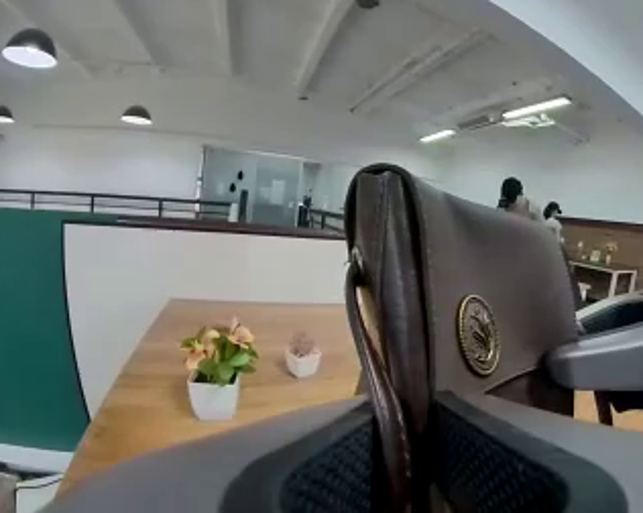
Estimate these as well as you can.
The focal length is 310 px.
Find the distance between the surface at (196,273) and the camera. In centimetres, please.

98.3 centimetres

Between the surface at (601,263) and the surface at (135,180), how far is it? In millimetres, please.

8263 millimetres

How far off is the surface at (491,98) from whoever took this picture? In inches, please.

159.4 inches

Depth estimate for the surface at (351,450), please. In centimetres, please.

8.2 centimetres

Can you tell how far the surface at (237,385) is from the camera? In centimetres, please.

44.7 centimetres

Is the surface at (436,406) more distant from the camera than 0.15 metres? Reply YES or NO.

NO

